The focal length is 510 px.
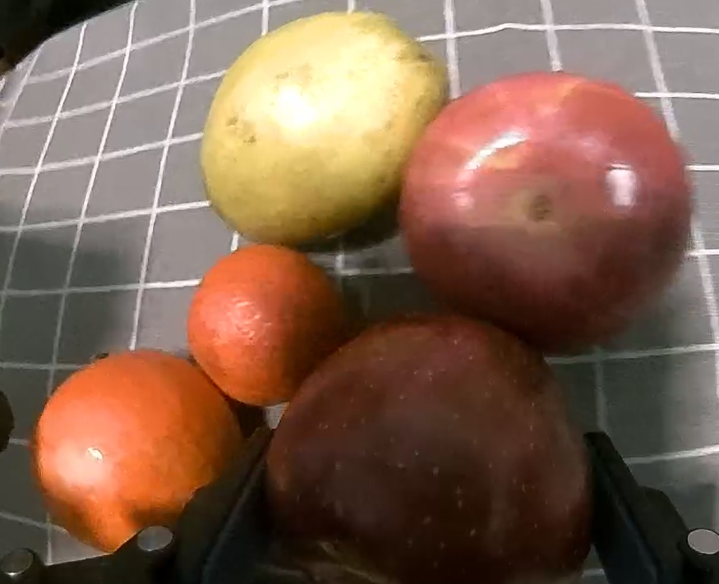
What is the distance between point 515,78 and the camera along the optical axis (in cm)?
10.7

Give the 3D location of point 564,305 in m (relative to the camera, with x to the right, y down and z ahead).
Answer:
(0.044, 0.003, 0.102)

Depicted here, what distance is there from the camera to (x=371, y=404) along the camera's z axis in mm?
80

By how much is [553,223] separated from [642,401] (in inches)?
2.74

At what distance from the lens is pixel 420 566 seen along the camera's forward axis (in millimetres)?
69

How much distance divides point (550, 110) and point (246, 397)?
10.3 cm

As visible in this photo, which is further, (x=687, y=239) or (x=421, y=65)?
(x=421, y=65)

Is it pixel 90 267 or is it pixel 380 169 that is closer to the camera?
pixel 380 169

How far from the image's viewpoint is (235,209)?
0.141 metres

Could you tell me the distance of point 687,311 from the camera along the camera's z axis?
134mm

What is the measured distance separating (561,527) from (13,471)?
0.209 metres

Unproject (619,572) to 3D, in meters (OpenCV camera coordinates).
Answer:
(0.045, 0.050, 0.071)

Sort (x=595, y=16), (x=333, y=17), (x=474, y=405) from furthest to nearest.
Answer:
(x=595, y=16) > (x=333, y=17) > (x=474, y=405)

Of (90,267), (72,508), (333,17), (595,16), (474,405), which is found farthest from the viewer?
(90,267)

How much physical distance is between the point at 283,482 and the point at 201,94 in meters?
0.182

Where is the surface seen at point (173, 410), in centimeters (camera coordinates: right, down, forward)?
(-4.6, 2.8, 11.6)

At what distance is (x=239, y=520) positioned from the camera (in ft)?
0.269

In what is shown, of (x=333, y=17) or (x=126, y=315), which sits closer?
(x=333, y=17)

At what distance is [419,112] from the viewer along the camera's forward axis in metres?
0.125

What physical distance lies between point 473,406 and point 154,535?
0.058 meters

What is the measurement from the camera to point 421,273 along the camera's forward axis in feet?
0.405

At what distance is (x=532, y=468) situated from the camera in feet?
0.242

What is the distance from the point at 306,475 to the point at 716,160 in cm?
16.9
